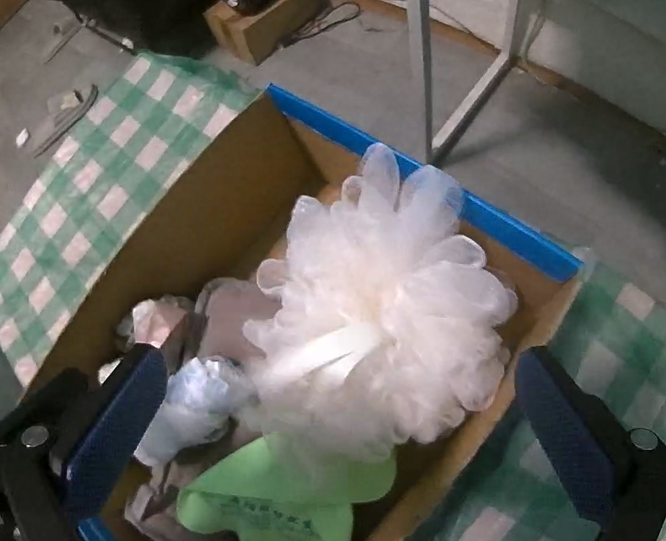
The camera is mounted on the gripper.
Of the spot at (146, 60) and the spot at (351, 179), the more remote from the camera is the spot at (146, 60).
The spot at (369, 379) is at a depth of 7.1 in.
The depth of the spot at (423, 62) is 18.2 in.
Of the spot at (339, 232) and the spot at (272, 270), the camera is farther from the spot at (272, 270).
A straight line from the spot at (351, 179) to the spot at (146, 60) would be 15.4 in long.
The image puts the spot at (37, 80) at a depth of 45.5 in.
